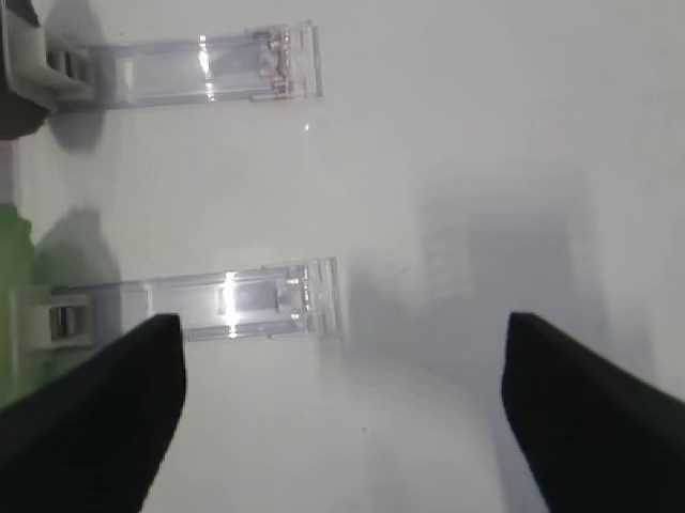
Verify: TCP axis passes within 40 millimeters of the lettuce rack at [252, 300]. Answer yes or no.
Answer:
no
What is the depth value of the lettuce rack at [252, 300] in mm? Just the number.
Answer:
274
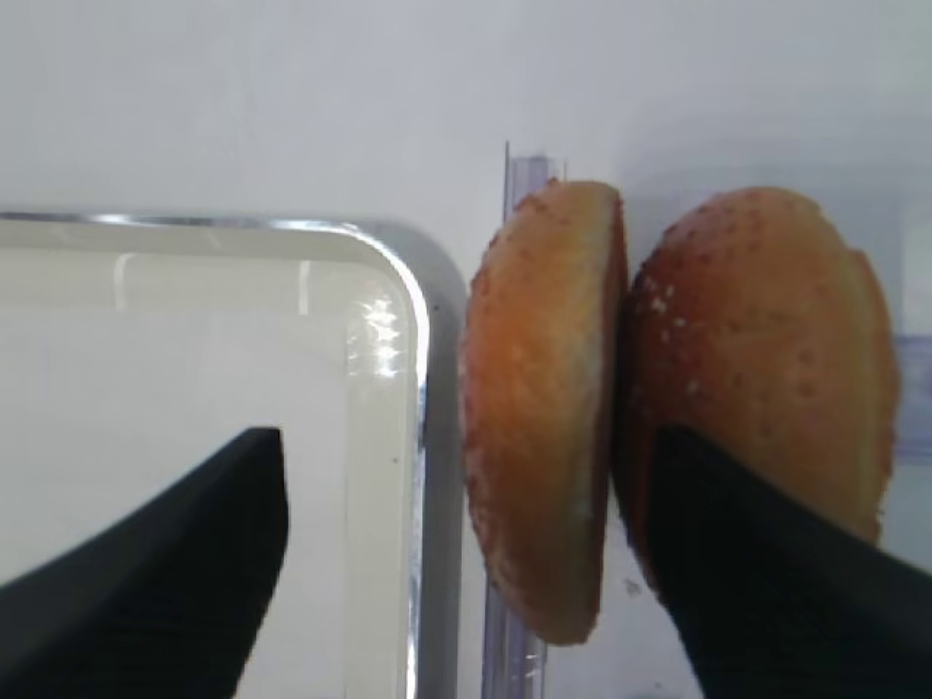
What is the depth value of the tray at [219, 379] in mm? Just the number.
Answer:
226
